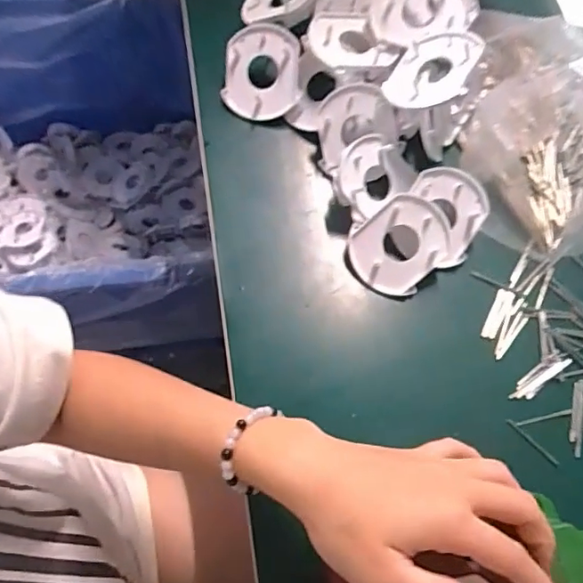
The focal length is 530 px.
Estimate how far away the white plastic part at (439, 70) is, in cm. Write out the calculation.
Opposite edges: (381, 87), (483, 52)
True size ≈ 7.6 cm
Size in pixels = sqrt((483 - 381)^2 + (87 - 52)^2) = 108 px
Distance = focal length * true size / size in pixels = 530 * 7.6 / 108 = 37.3 cm
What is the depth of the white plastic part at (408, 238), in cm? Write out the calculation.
Opposite edges: (437, 207), (361, 283)
True size ≈ 7.6 cm
Size in pixels = sqrt((437 - 361)^2 + (283 - 207)^2) = 107 px
Distance = focal length * true size / size in pixels = 530 * 7.6 / 107 = 37.6 cm
